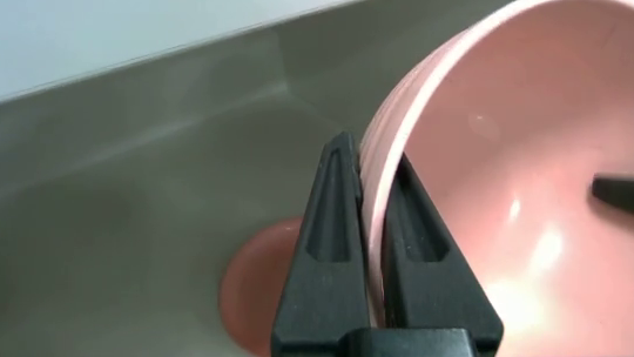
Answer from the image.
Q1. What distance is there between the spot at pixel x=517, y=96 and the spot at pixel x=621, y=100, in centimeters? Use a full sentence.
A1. distance from the spot at pixel x=517, y=96 to the spot at pixel x=621, y=100 is roughly 3.6 cm

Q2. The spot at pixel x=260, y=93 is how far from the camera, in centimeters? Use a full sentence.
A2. The distance from the camera to the spot at pixel x=260, y=93 is 66.1 cm.

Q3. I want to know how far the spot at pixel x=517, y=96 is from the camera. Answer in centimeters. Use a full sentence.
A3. In this image, the depth of the spot at pixel x=517, y=96 is roughly 14.1 cm.

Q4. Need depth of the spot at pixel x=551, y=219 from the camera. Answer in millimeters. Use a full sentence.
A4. Along the camera's viewing axis, the spot at pixel x=551, y=219 is 157 mm out.

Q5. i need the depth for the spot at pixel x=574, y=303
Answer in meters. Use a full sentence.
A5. The spot at pixel x=574, y=303 lies at roughly 0.151 m from the camera.

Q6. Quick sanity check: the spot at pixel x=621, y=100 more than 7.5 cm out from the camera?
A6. yes

